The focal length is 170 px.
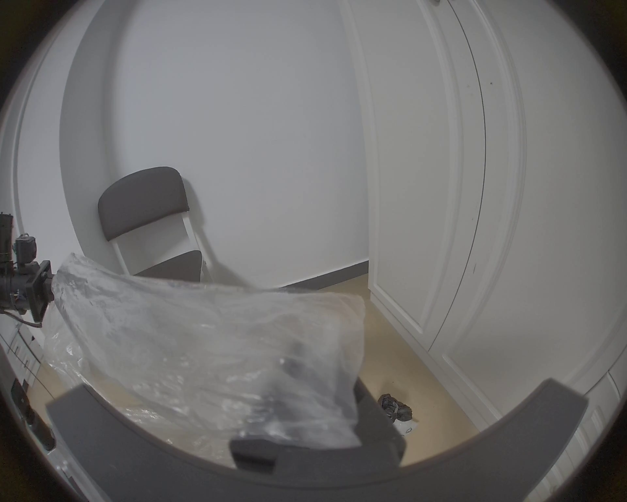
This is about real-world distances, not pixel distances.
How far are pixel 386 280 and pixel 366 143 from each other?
0.501 metres

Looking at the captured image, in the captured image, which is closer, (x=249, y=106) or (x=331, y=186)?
(x=249, y=106)

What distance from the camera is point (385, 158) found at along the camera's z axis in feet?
1.432

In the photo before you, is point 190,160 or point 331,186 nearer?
point 190,160

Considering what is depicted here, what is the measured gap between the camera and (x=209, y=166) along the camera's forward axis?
561mm

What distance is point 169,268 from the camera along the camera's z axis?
1.570ft

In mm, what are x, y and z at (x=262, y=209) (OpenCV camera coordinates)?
(-220, -185, 699)

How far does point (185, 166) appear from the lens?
0.528 m

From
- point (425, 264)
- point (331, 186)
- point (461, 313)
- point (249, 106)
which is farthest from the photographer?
point (331, 186)

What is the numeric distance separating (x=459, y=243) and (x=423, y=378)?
1.580 ft

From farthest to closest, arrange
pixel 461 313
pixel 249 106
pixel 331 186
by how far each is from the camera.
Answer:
pixel 331 186 → pixel 249 106 → pixel 461 313

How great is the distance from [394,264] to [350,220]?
1.228ft

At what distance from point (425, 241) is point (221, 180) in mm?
742

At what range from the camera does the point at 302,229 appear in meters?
0.790

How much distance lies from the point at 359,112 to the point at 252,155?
20.60 inches

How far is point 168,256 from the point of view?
633 mm

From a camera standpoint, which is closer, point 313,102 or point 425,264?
point 425,264

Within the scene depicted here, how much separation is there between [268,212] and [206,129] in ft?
1.432

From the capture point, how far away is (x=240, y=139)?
0.557 metres

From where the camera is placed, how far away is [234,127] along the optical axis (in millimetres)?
528

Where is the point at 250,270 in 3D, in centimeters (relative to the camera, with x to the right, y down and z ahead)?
(-30.7, 8.9, 79.9)

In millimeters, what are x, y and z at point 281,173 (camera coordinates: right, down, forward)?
(-130, -332, 660)

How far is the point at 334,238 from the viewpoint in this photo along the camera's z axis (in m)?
0.862
